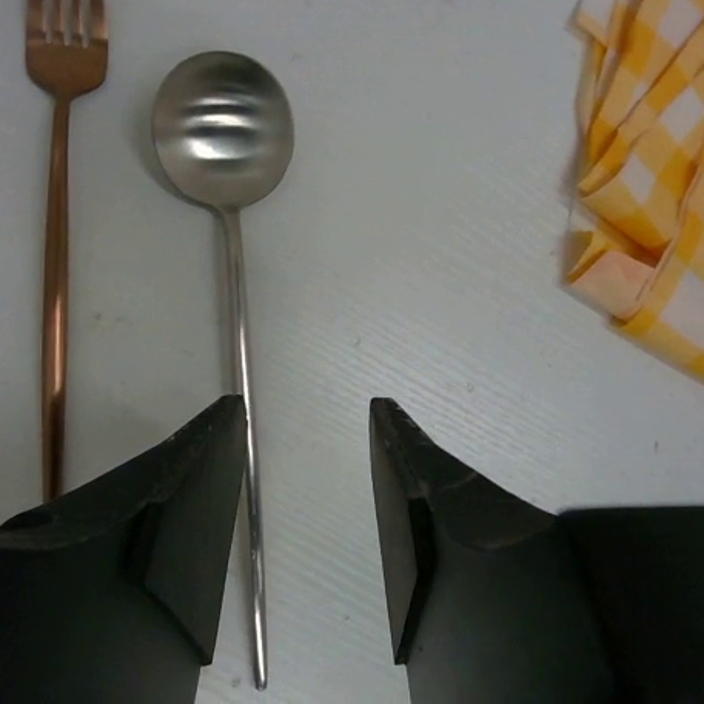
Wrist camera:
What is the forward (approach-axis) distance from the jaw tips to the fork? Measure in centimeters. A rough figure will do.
13
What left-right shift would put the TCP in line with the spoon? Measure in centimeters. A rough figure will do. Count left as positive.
3
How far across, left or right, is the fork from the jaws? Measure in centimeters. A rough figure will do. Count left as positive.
9
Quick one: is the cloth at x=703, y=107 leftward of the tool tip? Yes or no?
no
